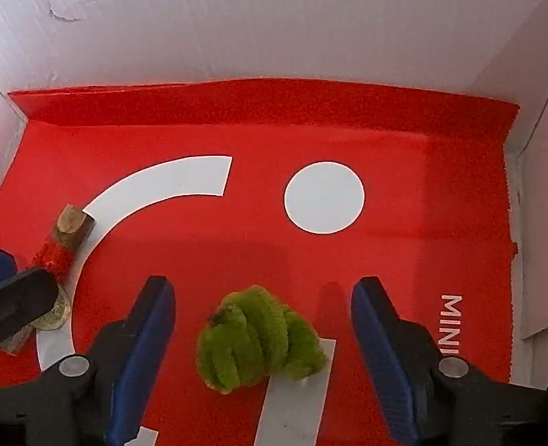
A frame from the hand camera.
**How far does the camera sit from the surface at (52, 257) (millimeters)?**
I'd estimate 156 mm.

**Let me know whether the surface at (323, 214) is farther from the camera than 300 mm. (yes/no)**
No

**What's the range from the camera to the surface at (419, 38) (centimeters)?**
The depth is 12.1 cm.

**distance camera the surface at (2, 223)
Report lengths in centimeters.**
It's 18.0 cm away.

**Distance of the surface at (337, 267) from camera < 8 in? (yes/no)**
Yes

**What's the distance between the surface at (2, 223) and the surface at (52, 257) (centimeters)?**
Roughly 5.4 cm.

